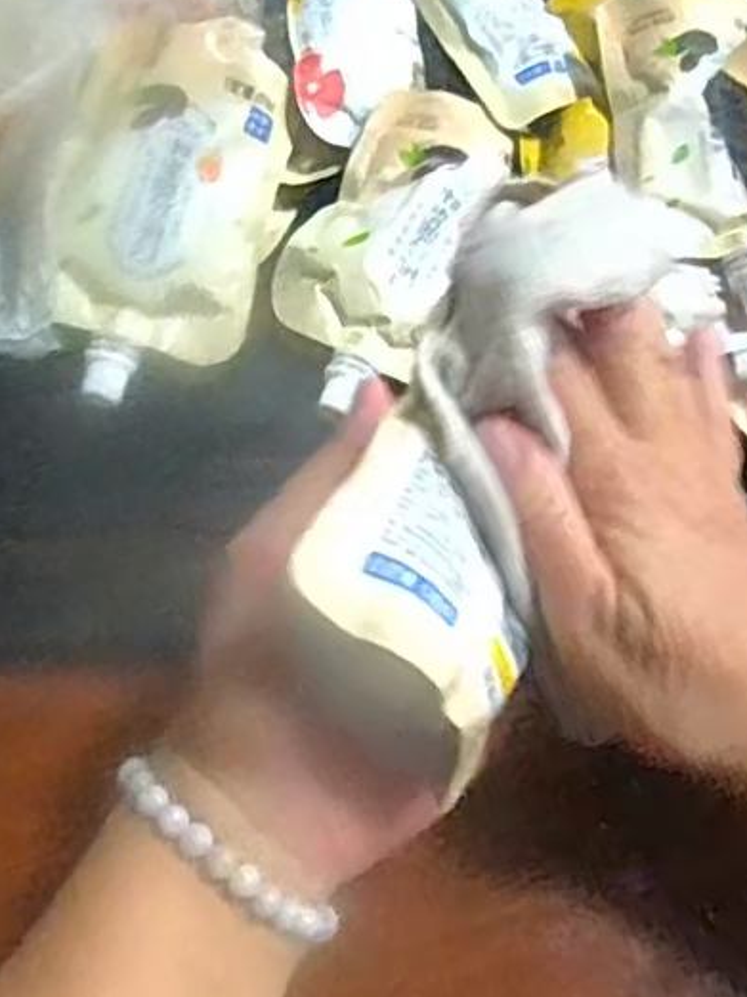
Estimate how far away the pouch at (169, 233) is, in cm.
44.6
